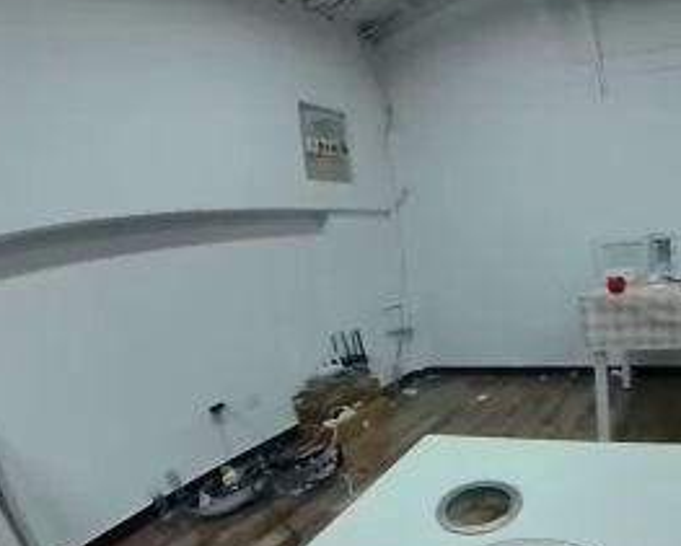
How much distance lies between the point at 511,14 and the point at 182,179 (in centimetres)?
233.6

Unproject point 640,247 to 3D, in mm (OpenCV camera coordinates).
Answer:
(1561, -230, 1721)

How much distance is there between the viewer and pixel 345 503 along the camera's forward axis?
1.579 metres

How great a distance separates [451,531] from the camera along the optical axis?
223mm

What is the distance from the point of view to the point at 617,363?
6.802ft

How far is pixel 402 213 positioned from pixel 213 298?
5.260ft

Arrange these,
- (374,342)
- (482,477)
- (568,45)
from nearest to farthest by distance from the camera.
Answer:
(482,477)
(568,45)
(374,342)

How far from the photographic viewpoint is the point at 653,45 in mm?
1869

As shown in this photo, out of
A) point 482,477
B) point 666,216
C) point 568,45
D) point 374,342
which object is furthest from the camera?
point 374,342

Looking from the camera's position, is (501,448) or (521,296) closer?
(501,448)

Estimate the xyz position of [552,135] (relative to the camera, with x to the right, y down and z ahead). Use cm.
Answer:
(130.1, -98.8, 236.9)

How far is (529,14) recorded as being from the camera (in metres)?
2.428

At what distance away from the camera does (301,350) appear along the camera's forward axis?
264.3 centimetres

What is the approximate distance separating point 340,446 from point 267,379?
0.606m

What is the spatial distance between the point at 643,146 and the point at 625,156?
133 millimetres

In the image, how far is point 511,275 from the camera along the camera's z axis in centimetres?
264.0

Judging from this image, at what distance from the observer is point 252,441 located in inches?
91.65

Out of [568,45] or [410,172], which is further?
[410,172]

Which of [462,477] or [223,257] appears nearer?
[462,477]

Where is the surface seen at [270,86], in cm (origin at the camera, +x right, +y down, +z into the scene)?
(-48.5, -114.9, 261.8)

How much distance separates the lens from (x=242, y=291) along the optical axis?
8.063 ft

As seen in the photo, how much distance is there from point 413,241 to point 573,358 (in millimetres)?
1561

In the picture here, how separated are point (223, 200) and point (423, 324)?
1747mm
